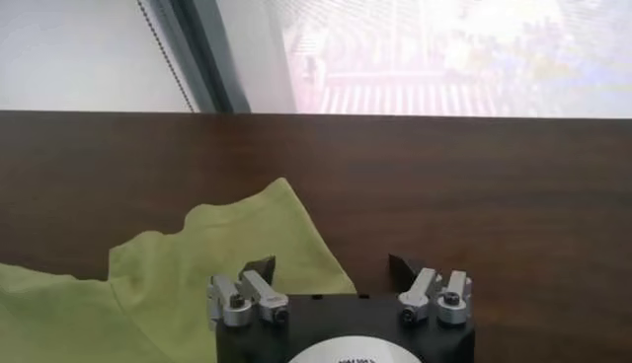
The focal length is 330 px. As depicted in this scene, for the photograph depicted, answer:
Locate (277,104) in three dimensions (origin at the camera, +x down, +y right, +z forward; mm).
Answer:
(-144, -71, 564)

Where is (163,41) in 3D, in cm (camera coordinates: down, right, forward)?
(-23.0, -24.7, 51.2)

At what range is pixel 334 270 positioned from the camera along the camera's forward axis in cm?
23.7

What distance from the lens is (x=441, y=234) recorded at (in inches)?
9.81

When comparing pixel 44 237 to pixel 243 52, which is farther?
pixel 243 52

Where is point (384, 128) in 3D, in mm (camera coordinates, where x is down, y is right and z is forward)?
(-60, 68, 335)

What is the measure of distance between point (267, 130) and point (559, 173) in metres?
0.279

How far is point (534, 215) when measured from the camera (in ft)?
0.820

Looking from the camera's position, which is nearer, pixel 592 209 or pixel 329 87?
pixel 592 209

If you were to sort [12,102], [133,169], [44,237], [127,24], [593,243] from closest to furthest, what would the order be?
[593,243]
[44,237]
[133,169]
[127,24]
[12,102]

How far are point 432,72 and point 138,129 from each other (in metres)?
0.403

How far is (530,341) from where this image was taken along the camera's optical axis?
0.195 metres

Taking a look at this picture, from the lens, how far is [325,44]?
475 mm

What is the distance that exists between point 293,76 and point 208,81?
146 millimetres

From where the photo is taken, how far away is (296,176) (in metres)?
0.307

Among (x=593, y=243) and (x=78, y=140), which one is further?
(x=78, y=140)

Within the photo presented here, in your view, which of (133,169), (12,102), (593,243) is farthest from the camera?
(12,102)

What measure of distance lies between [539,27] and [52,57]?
75.9 cm

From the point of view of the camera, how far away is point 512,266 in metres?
0.226

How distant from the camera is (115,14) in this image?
0.490 meters

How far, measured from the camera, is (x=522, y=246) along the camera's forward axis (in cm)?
23.6

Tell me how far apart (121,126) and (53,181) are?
0.315 feet

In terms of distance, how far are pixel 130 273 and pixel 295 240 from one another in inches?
5.19
